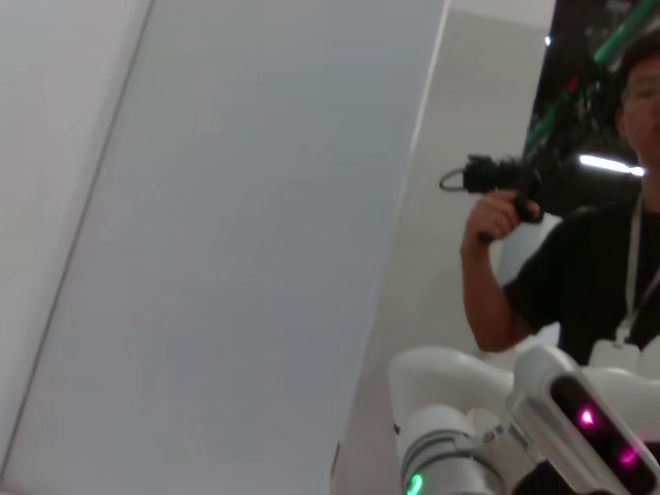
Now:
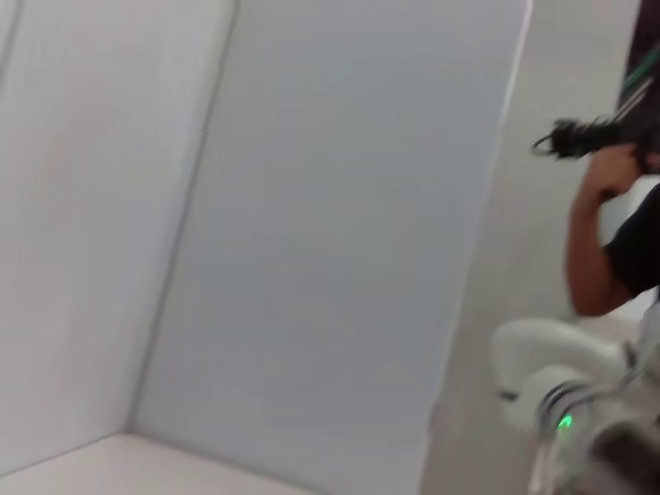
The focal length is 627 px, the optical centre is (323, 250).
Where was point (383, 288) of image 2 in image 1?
[297, 326]
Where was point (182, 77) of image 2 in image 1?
[81, 105]
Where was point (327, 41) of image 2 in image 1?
[238, 74]
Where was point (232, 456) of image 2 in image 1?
out of view
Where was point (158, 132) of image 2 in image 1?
[53, 162]
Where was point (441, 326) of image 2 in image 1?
[358, 365]
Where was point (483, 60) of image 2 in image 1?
[394, 96]
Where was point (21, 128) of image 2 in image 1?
out of view
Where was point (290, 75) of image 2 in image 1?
[200, 107]
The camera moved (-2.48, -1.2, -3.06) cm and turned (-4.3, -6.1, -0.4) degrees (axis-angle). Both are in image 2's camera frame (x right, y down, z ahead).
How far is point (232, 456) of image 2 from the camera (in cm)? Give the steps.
Same point in image 1: out of view, so can't triangulate
Estimated depth: about 81.5 cm
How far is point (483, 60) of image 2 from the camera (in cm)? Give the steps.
Same point in image 1: (394, 96)
Lens distortion: small
Corrected for the turn = (394, 96) rotated by (4.3, 6.1, 0.4) degrees = (466, 42)
Parallax in y = 42 - 60 = -18 px
Pixels from centre = 42 - 250 = -208 px
Depth = (focal length * move down - pixels from centre * move ahead) / parallax = (627 * (-1.2) - (-208) * (-3.06)) / (-18) = (-752.4 - 636.48) / (-18) = -1388.88 / (-18) = 77.2 cm
